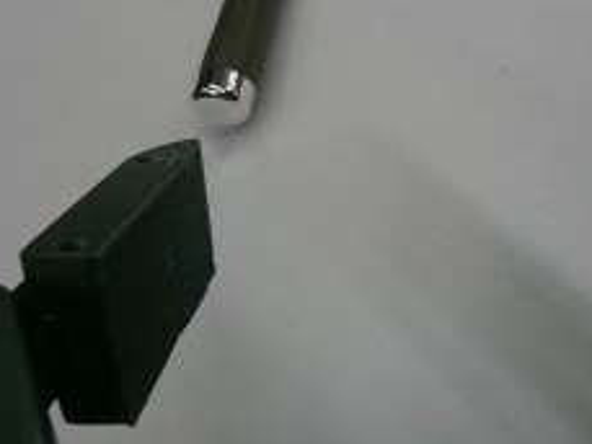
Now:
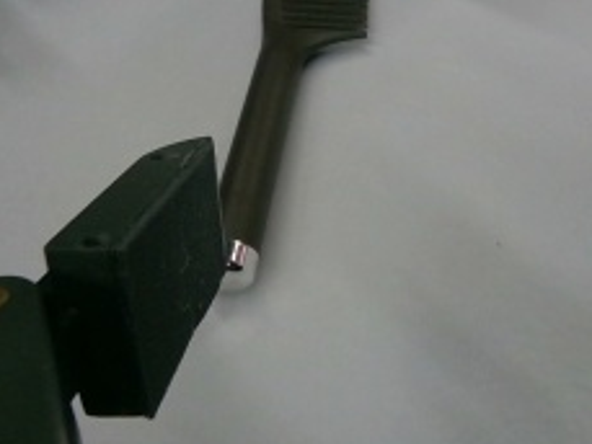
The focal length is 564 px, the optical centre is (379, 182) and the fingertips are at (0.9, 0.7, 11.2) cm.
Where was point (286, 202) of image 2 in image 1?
[287, 47]
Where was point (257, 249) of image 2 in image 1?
[254, 83]
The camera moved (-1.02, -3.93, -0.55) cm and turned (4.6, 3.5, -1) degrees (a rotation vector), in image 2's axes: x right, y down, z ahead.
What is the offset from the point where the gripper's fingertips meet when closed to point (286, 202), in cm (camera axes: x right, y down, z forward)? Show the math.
Match in image 1: (287, 47)
Lens distortion: small
Corrected for the turn = (287, 47) rotated by (-4.6, -3.5, 1) degrees = (255, 91)
Parallax in y = 91 - 202 = -111 px
Pixels from centre = 91 - 182 = -91 px
Depth = (focal length * move down - pixels from centre * move ahead) / parallax = (564 * (-3.93) - (-91) * (-0.55)) / (-111) = (-2216.52 - 50.05) / (-111) = -2266.57 / (-111) = 20.4 cm
Right of the camera = (x - centre x) * depth / focal length = (286 - 379) * 20.4 / 564 = -3.4 cm
Down from the camera = (y - centre y) * depth / focal length = (202 - 182) * 20.4 / 564 = 0.7 cm
From the fingertips = (right, down, depth) - fingertips = (-3.4, 0.7, 20.4) - (0.9, 0.7, 11.2) = (-4.3, 0.0, 9.2) cm
Would the fingertips close on that exact spot? no
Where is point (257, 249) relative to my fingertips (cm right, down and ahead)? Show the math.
Match in image 1: (254, 83)
Lens distortion: small
Corrected for the turn = (254, 83) rotated by (-4.6, -3.5, 1) degrees = (220, 126)
Parallax in y = 126 - 249 = -123 px
Pixels from centre = 126 - 182 = -56 px
Depth = (focal length * move down - pixels from centre * move ahead) / parallax = (564 * (-3.93) - (-56) * (-0.55)) / (-123) = (-2216.52 - 30.8) / (-123) = -2247.32 / (-123) = 18.3 cm
Right of the camera = (x - centre x) * depth / focal length = (257 - 379) * 18.3 / 564 = -4.0 cm
Down from the camera = (y - centre y) * depth / focal length = (249 - 182) * 18.3 / 564 = 2.2 cm
From the fingertips = (right, down, depth) - fingertips = (-4.0, 2.2, 18.3) - (0.9, 0.7, 11.2) = (-4.9, 1.5, 7.1) cm
Would the fingertips close on that exact spot? no
